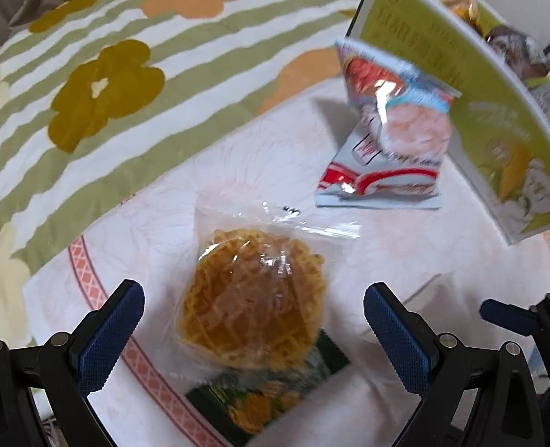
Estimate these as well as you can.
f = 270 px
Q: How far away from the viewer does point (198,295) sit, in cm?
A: 14.3 cm.
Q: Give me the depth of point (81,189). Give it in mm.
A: 318 mm.
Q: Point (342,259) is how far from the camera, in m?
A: 0.187 m.
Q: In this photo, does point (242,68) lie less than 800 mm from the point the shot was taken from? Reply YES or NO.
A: YES.
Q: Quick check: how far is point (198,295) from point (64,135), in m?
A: 0.429 m.
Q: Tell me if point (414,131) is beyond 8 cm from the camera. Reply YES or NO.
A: YES.
